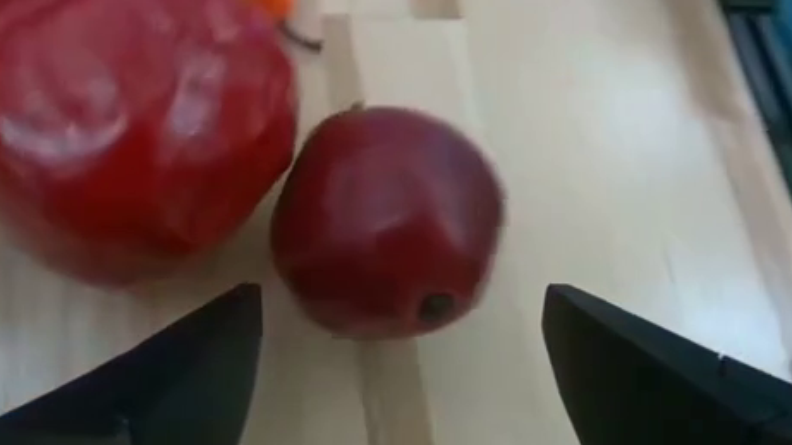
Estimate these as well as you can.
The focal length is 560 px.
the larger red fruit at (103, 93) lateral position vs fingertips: left by 4.7 cm
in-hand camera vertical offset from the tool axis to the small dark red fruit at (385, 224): up by 2.2 cm
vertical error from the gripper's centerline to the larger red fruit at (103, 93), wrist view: up by 4.4 cm
